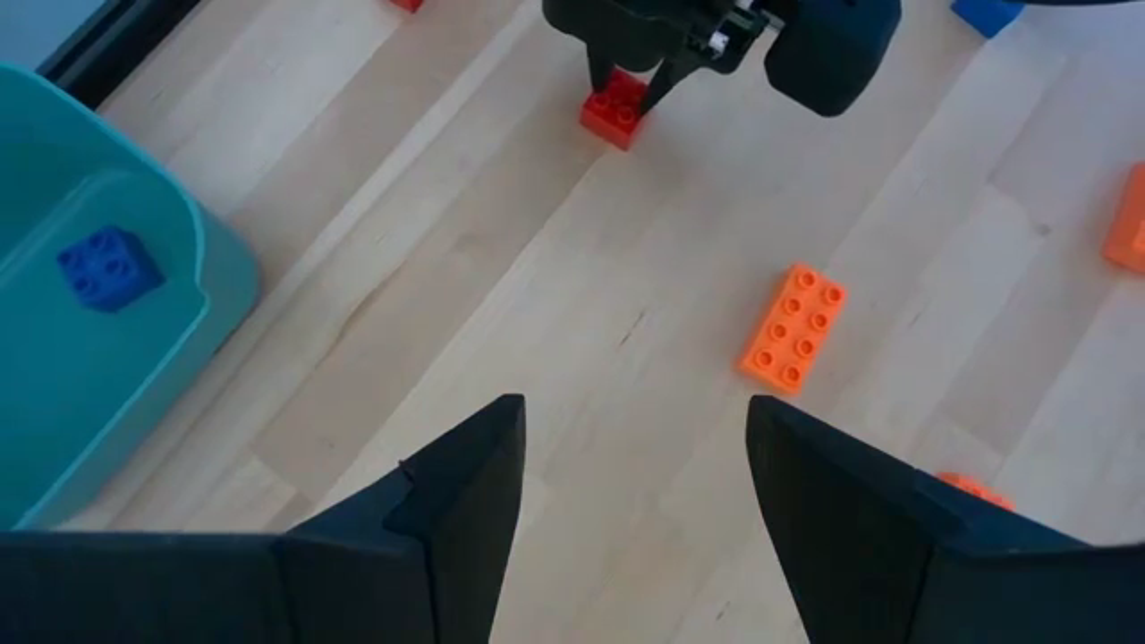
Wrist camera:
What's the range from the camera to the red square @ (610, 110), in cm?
31.8 cm
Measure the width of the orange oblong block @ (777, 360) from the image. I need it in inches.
1.3 in
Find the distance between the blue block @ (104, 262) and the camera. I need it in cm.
28.9 cm
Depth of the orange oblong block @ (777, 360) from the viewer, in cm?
30.2 cm
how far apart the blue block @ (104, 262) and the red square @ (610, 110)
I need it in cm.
27.2 cm
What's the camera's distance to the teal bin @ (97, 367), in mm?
303 mm
